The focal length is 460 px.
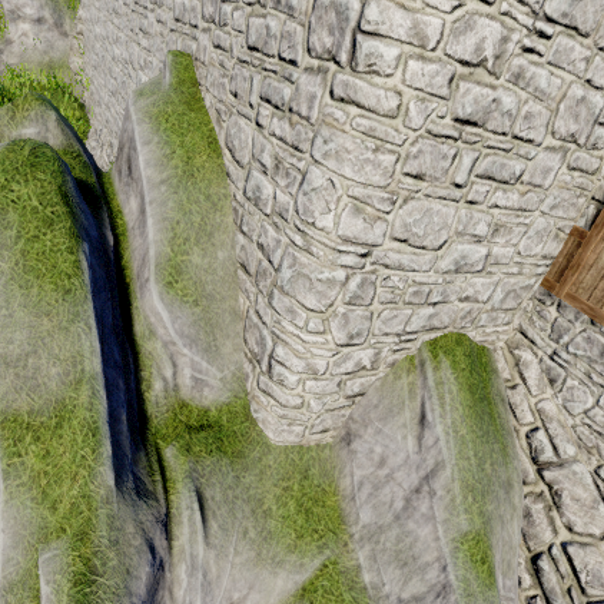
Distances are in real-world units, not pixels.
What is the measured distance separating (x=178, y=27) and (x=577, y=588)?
11.0 metres

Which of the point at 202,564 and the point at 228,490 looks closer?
the point at 202,564

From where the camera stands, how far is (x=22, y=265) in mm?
5160

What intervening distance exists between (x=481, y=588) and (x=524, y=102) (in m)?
5.52

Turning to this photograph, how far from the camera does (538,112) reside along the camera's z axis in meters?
4.86

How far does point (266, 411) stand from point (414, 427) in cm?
199

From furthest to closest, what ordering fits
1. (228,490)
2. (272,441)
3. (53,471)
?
(272,441) > (228,490) > (53,471)

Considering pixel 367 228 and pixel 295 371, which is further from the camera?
pixel 295 371

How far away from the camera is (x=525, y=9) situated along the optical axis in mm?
4105

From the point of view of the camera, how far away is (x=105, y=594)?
4.26m

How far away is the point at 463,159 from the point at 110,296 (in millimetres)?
4579

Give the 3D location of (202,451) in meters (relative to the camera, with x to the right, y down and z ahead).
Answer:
(-1.22, 1.89, 5.78)

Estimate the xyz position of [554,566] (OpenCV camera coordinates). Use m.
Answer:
(3.78, 3.94, 6.36)

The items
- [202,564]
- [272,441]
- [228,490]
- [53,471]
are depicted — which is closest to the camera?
[53,471]

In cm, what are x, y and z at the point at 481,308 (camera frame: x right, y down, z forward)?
(262, 10, 645)

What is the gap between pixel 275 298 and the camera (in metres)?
5.59

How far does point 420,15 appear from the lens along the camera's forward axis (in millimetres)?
3833

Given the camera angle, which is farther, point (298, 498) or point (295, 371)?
point (298, 498)

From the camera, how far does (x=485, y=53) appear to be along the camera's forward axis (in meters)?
4.17

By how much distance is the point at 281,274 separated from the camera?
543 cm

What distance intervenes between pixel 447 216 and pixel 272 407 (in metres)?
3.24

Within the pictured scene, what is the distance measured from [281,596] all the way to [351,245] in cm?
455

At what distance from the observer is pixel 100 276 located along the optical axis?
5785mm
